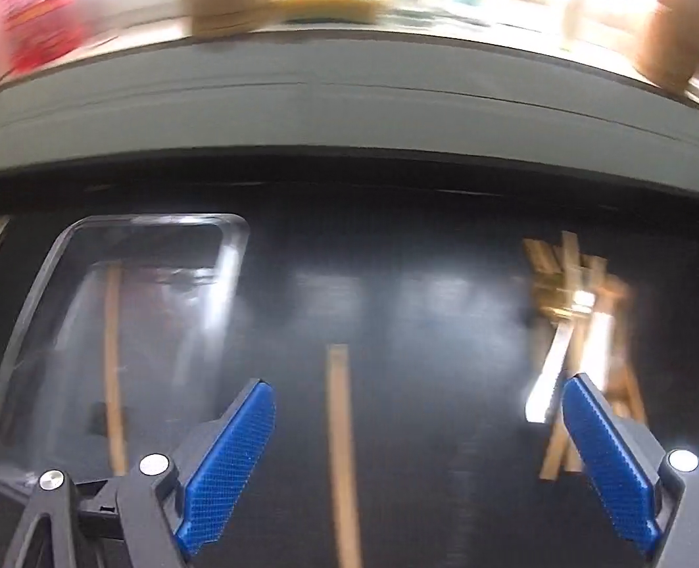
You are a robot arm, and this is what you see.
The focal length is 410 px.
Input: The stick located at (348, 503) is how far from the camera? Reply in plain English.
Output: It's roughly 249 millimeters from the lens.
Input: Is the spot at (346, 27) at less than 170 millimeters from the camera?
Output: No.
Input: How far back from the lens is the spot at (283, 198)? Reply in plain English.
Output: 434 millimeters.
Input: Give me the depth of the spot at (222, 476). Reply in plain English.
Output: Its depth is about 85 millimeters.
